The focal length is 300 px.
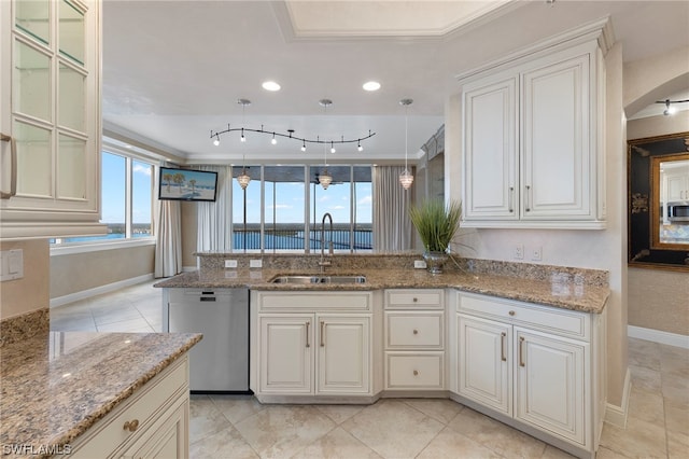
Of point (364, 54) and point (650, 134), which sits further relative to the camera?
point (650, 134)

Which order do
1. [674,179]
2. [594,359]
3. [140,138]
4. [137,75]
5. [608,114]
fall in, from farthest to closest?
[140,138] > [674,179] > [137,75] > [608,114] > [594,359]

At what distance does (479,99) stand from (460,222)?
0.99 m

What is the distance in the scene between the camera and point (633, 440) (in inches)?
76.1

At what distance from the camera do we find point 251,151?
691cm

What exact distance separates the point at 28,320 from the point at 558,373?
8.68 feet

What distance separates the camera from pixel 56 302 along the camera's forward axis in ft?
15.0

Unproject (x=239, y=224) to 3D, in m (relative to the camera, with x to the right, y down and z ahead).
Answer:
(-2.63, -0.12, 7.62)

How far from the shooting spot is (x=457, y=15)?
2014 mm

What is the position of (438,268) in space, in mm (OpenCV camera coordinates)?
(838, 350, 2707)

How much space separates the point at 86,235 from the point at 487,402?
245 centimetres

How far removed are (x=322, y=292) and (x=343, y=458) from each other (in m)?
1.00

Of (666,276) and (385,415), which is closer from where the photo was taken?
(385,415)

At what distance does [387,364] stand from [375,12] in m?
2.53

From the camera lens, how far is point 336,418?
2146 millimetres

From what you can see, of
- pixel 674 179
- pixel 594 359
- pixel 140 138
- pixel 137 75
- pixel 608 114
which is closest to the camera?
pixel 594 359

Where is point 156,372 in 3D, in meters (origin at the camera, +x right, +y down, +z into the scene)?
(-0.61, 0.46, 0.99)

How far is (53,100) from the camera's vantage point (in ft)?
3.32

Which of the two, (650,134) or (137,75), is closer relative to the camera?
(137,75)

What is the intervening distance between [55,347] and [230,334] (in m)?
1.30

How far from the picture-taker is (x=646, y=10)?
69.7 inches

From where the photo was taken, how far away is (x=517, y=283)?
222 cm

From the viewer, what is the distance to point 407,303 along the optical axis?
232 cm
